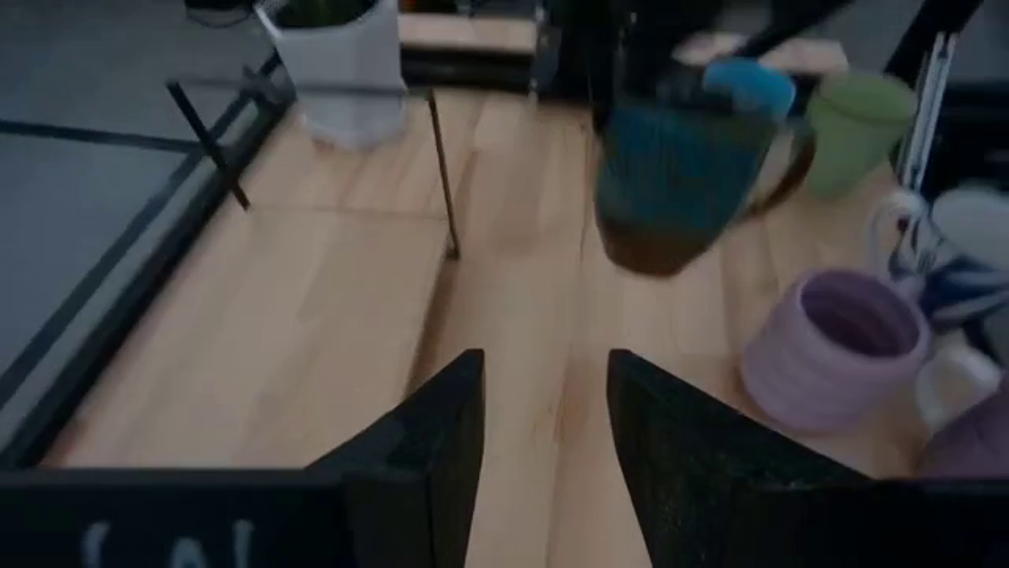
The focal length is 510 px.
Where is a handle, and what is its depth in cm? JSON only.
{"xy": [962, 376], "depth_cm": 33.7}
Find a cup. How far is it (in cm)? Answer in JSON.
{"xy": [863, 104], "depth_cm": 48.3}
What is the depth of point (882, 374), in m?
0.311
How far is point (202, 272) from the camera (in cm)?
46.9
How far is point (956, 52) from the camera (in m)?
0.537
